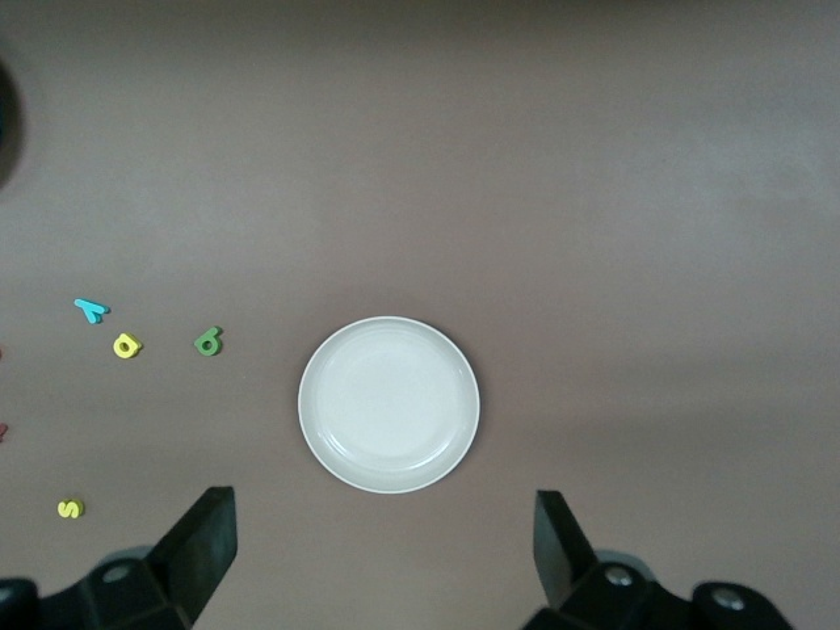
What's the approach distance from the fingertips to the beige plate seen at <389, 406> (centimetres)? 40.3 cm.
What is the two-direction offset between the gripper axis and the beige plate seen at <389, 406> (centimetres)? Left by 2.4 cm, down by 8.8 cm.
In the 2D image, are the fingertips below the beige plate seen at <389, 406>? Yes.
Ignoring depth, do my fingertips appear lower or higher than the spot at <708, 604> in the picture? Higher.
